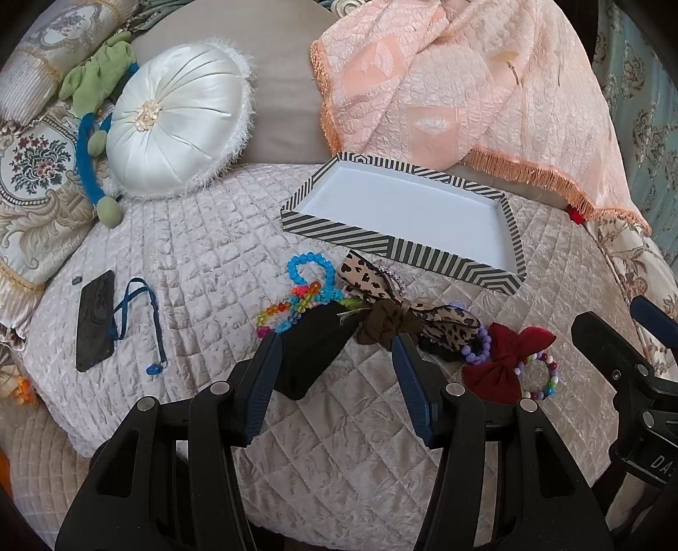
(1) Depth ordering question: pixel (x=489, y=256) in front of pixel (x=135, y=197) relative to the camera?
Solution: Yep.
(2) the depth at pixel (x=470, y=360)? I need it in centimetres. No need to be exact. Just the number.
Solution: 21
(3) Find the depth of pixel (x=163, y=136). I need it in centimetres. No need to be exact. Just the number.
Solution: 37
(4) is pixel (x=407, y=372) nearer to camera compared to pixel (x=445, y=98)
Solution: Yep.
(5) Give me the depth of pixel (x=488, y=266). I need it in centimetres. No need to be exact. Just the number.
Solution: 27
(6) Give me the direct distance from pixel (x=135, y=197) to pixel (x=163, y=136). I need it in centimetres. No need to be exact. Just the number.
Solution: 16
